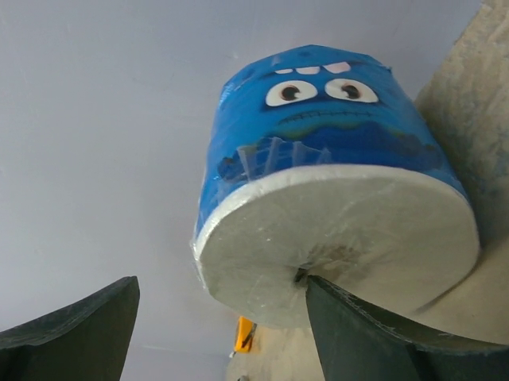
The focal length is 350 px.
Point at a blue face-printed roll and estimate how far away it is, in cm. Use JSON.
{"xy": [324, 147], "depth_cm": 10.7}
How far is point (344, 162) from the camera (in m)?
0.102
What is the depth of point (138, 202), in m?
0.319
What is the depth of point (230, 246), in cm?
12.2
